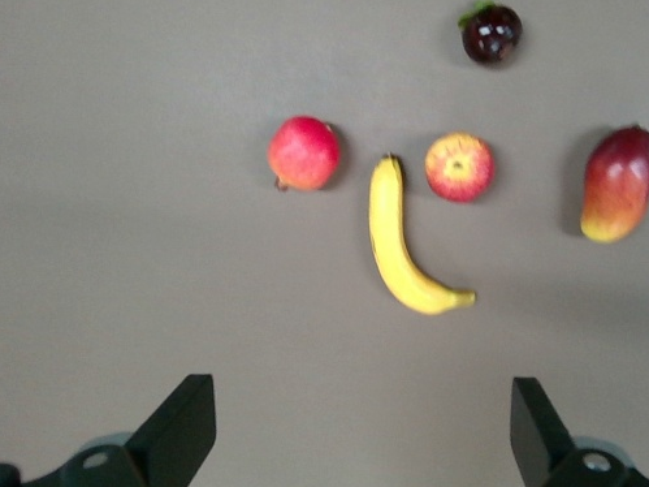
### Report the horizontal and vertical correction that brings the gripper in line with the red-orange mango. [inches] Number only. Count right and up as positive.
(+9.1, +2.4)

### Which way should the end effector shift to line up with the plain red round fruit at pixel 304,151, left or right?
left

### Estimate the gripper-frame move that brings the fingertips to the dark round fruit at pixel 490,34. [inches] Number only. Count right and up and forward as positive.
(+4.2, +8.2, +14.0)

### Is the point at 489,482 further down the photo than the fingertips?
yes

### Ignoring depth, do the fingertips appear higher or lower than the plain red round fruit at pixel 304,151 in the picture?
lower

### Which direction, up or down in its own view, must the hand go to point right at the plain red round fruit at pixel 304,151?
up

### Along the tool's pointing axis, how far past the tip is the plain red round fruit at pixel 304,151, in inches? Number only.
14.4

